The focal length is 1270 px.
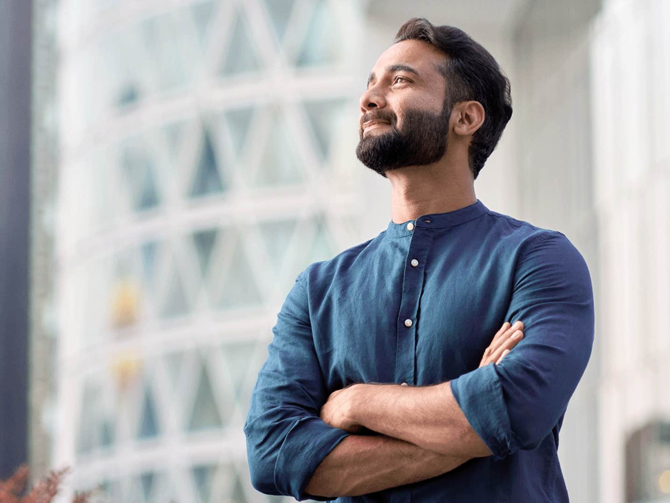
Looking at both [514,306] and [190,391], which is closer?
[514,306]

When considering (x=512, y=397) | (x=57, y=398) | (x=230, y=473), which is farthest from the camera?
(x=57, y=398)

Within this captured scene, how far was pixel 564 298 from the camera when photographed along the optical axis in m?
2.84

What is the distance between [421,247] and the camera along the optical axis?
3.02 metres

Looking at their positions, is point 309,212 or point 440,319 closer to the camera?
point 440,319

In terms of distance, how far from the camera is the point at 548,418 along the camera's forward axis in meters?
2.69

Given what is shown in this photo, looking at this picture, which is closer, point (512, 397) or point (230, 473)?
point (512, 397)

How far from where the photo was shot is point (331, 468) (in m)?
2.83

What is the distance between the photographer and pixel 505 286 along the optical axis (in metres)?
2.87

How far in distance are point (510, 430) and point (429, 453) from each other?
205mm

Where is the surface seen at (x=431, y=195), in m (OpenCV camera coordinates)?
(0.24, -0.14, 3.11)

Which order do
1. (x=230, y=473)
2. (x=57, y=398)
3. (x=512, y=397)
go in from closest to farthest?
(x=512, y=397), (x=230, y=473), (x=57, y=398)

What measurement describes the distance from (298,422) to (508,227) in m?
0.70

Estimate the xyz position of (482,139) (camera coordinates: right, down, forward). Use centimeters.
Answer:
(37, -28, 317)

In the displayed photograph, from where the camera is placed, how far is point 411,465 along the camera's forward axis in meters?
2.78

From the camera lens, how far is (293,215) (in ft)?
126

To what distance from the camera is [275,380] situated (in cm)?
307

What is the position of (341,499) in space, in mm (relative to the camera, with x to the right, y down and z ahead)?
(15, 565, 2890)

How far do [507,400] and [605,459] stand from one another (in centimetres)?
1960

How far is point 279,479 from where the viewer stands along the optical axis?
288 cm

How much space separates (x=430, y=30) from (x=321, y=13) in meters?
36.2

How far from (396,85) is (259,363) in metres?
35.4

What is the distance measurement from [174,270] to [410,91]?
38.3 metres
